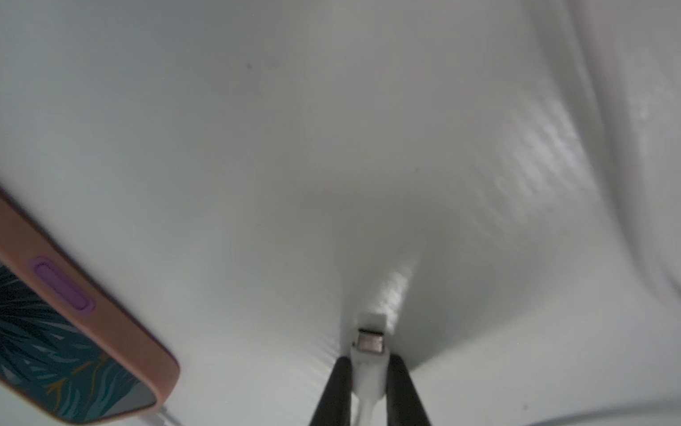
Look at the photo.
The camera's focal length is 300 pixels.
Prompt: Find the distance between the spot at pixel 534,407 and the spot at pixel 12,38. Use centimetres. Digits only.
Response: 16.3

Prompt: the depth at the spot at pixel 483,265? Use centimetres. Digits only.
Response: 7.1

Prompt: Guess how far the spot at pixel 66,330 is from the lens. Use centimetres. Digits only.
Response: 11.0

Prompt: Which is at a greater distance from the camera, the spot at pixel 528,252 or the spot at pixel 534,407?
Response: spot at pixel 534,407

